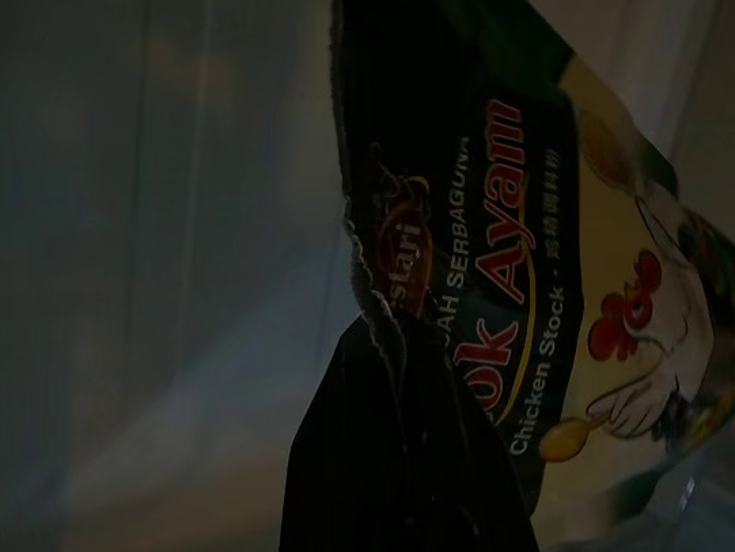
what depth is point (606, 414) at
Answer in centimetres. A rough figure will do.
The camera is 13 cm from point (606, 414).
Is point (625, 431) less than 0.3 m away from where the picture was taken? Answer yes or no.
Yes
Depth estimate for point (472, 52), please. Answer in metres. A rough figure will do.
Somewhere near 0.11 m.
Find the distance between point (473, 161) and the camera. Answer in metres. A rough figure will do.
Point (473, 161) sits about 0.11 m away.
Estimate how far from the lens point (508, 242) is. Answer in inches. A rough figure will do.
Point (508, 242) sits about 4 in away.
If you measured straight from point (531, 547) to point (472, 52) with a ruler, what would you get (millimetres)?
Somewhere around 86 mm.
